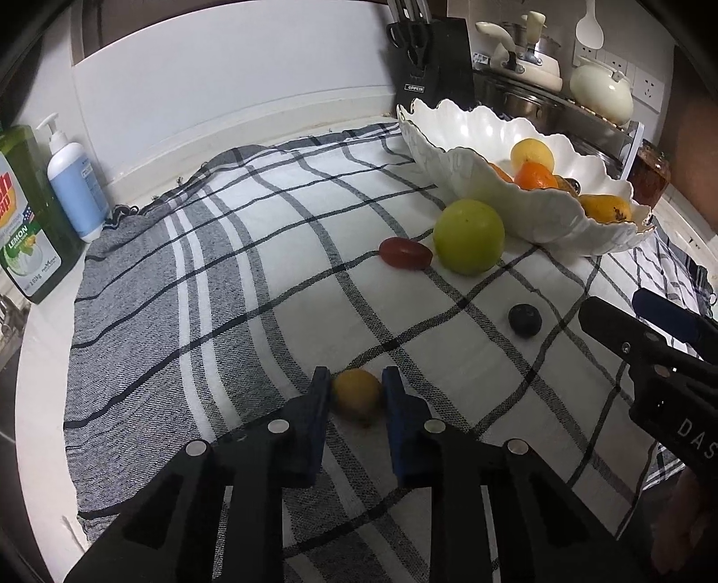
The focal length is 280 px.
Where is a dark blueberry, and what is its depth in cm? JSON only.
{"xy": [525, 319], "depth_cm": 13.6}
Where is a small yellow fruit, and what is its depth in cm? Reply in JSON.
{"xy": [357, 395], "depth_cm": 10.8}
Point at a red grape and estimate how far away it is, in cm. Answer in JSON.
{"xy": [405, 254], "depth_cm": 16.7}
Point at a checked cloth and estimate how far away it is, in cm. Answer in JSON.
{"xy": [251, 269], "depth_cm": 17.8}
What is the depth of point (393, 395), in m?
0.098
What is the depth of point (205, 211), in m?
0.232
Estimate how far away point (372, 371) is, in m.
0.132
